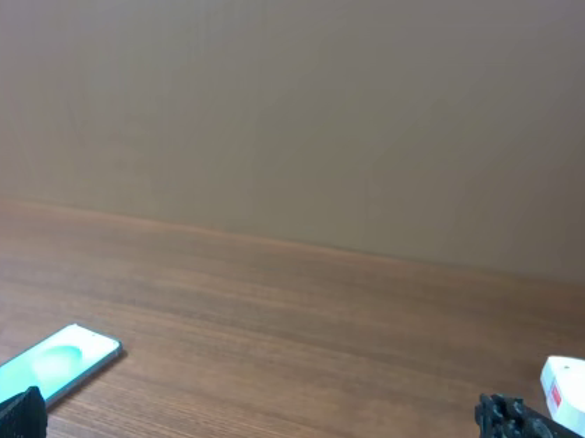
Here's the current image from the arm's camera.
the phone horizontal offset from tool tip: left: 180 millimetres
gripper advance to level with the phone: 232 millimetres
